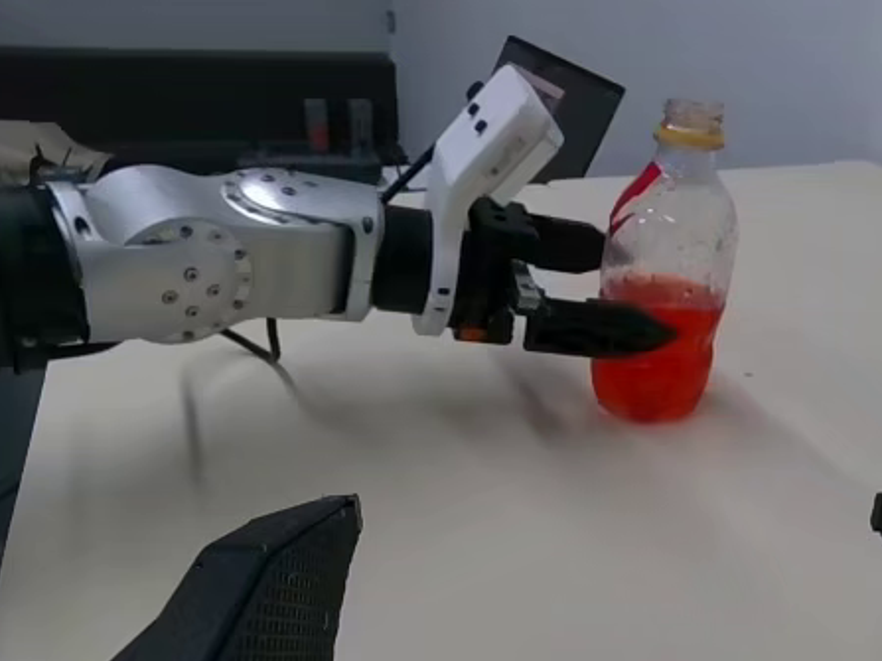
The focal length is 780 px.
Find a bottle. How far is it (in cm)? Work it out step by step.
Position in the image: (675, 229)
Edges: (636, 422), (700, 102)
Size in the image = √((700 - 636)² + (422 - 102)²) = 326 px
Physical size ≈ 15.0 cm
Distance from the camera = focal length × physical size / size in the image = 780 × 15.0 / 326 = 35.9 cm
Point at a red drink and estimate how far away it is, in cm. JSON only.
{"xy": [654, 387], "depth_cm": 38.3}
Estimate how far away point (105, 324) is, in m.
0.293
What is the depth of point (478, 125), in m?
0.330
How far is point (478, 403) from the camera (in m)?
0.398
